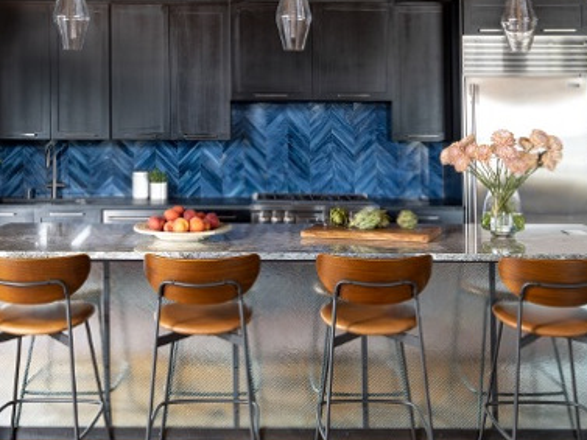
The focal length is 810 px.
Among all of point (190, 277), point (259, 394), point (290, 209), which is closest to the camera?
point (190, 277)

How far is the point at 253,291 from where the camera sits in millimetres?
3790

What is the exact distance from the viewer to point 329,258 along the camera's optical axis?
326cm

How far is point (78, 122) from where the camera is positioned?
20.2ft

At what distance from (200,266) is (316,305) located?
814 mm

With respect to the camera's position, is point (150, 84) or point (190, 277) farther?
point (150, 84)

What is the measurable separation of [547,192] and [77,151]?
3.67 metres

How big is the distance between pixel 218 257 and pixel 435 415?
4.39 feet

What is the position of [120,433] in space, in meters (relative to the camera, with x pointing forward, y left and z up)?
(3.84, 0.82, -1.01)

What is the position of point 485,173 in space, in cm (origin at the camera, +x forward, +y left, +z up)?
(432, -101, 25)

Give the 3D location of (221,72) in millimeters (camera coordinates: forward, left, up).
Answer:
(6147, 547, 1129)

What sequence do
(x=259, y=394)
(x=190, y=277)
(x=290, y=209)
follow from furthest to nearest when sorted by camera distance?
1. (x=290, y=209)
2. (x=259, y=394)
3. (x=190, y=277)

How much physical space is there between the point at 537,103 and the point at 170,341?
375 cm

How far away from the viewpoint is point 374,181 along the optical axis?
6.63 meters

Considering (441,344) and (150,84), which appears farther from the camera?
(150,84)

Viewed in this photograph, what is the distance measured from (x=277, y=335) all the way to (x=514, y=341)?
110 cm

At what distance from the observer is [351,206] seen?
595 cm

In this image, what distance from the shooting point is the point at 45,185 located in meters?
6.52

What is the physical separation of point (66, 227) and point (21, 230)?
9.0 inches

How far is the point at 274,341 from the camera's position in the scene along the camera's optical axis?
381 cm

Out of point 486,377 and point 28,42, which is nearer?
point 486,377

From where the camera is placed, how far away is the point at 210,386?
3812 millimetres

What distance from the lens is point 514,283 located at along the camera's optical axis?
10.8 feet
